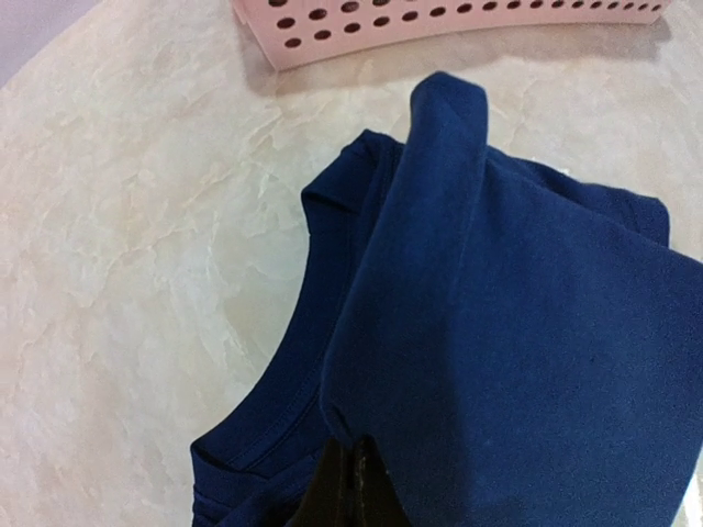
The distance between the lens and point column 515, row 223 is 129 millimeters.
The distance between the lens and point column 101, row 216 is 183 millimeters.
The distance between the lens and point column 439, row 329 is 123 millimeters.
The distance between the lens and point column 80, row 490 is 162 millimeters.
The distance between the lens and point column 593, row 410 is 117 millimeters.
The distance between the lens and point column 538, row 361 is 122 millimeters.
